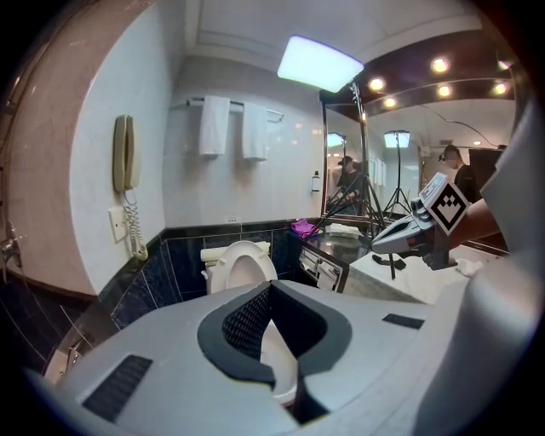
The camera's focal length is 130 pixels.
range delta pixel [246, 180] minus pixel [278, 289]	68.8 centimeters.
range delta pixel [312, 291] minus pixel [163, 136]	-44.3 centimeters.
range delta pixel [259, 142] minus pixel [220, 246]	-11.6 centimeters.
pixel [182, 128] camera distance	56.1 centimeters.
